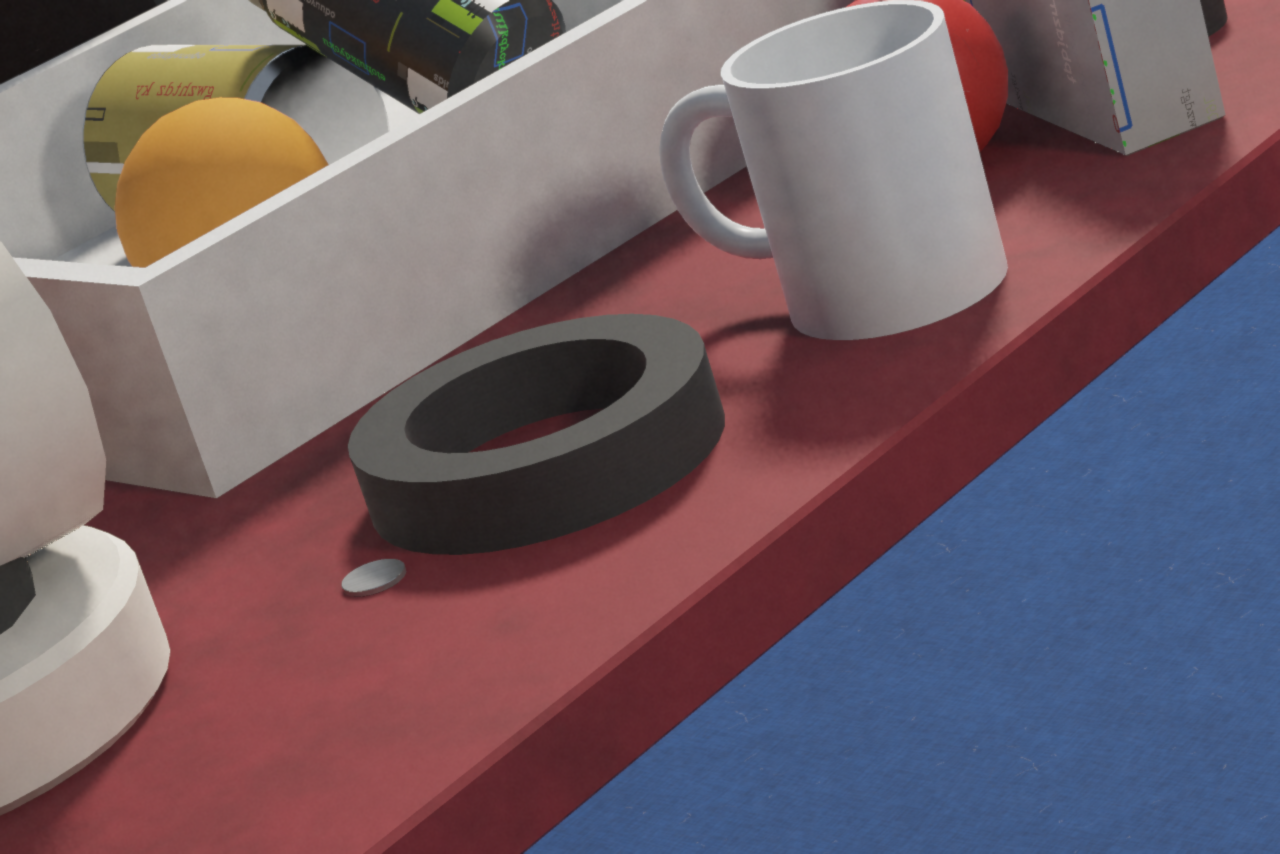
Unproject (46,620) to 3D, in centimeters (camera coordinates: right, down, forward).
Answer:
(-16.3, 5.3, 87.8)

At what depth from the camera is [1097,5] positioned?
41.60 inches

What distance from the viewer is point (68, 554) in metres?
0.919

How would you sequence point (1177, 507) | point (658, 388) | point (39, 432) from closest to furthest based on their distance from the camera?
point (39, 432), point (658, 388), point (1177, 507)

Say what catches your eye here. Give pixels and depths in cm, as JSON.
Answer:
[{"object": "mug", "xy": [851, 170], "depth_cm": 97.0}, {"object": "coin", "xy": [373, 577], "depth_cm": 92.7}]

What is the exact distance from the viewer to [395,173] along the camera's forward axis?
3.498ft

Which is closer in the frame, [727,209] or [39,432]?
[39,432]

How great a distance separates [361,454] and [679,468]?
0.098m

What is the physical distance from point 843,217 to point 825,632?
1563 millimetres

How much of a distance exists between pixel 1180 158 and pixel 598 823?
4.444ft

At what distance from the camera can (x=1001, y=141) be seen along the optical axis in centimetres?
112.6

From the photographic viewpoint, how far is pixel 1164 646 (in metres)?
2.346

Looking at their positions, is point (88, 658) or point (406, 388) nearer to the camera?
point (88, 658)

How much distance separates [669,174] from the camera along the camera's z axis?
1036 mm

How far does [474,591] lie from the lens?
903mm

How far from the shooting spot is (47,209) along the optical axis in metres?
1.312

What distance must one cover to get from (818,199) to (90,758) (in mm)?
280

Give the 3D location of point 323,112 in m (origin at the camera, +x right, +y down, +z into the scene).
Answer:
(-0.121, -0.120, 1.222)
